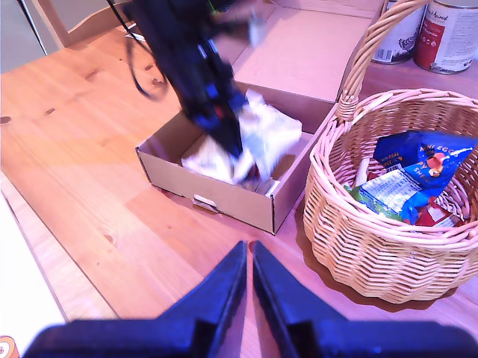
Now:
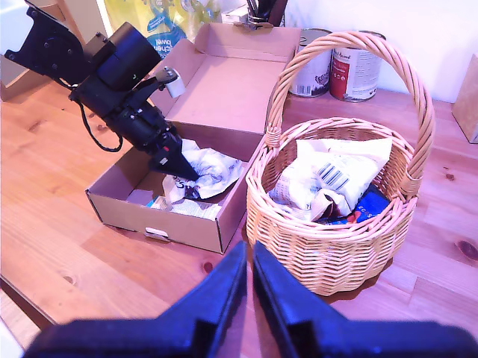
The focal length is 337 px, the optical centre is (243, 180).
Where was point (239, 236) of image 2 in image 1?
[292, 218]
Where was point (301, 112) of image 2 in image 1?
[377, 80]
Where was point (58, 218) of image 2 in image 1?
[105, 172]
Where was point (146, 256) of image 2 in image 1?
[189, 225]
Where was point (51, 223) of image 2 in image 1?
[98, 177]
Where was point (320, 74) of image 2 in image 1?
[406, 38]
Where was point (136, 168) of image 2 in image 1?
[187, 128]
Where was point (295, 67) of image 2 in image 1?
[398, 16]
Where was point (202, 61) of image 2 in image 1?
[271, 13]
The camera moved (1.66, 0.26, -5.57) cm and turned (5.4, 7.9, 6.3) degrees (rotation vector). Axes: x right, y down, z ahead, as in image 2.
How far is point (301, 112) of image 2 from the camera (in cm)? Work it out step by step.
In image 1: (377, 80)
Lens distortion: small
Corrected for the turn = (377, 80) rotated by (-5.4, -7.9, -6.3) degrees = (314, 106)
Disparity in x = 314 − 301 = 13 px
Pixels from centre = 314 − 243 = 71 px
Depth = (focal length × move right − pixels from centre × move ahead) / disparity = (337 × 1.66 − 71 × (-5.57)) / 13 = (559.42 − (-395.47)) / 13 = 954.89 / 13 = 73.5 cm
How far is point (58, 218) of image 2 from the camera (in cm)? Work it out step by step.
In image 1: (105, 172)
Lens distortion: small
Corrected for the turn = (105, 172) rotated by (-5.4, -7.9, -6.3) degrees = (48, 223)
Disparity in x = 48 − 58 = -10 px
Pixels from centre = 48 − 243 = -195 px
Depth = (focal length × move right − pixels from centre × move ahead) / disparity = (337 × 1.66 − (-195) × (-5.57)) / (-10) = (559.42 − 1086.15) / (-10) = -526.73 / (-10) = 52.7 cm
